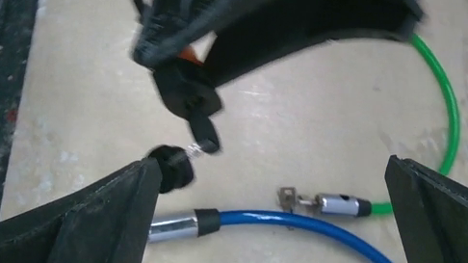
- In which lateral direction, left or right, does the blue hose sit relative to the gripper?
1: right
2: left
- 2
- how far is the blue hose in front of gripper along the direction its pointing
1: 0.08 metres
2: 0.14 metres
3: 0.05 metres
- 1
